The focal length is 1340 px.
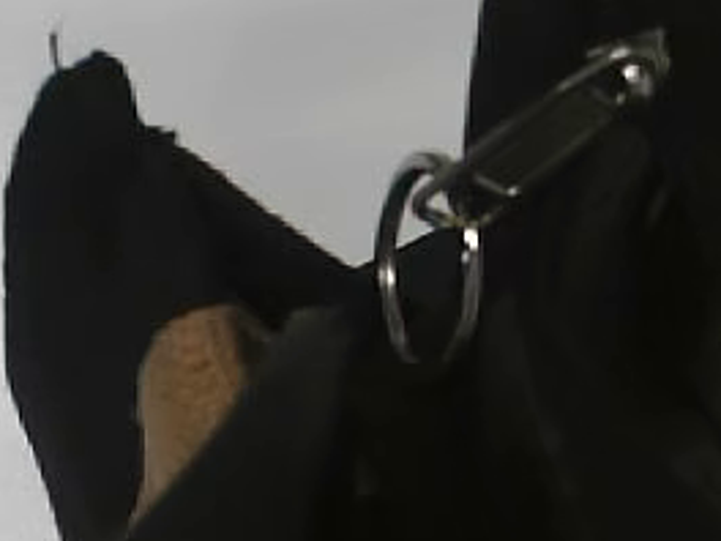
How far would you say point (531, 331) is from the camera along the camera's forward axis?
4.37 inches

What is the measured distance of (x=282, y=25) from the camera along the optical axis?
381 millimetres

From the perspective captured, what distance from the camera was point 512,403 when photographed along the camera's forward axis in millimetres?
104

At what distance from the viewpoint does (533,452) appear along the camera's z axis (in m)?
0.10

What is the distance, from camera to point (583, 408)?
0.322 feet

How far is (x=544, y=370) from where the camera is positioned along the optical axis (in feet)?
0.34

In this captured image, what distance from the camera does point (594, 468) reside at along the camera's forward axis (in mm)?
91
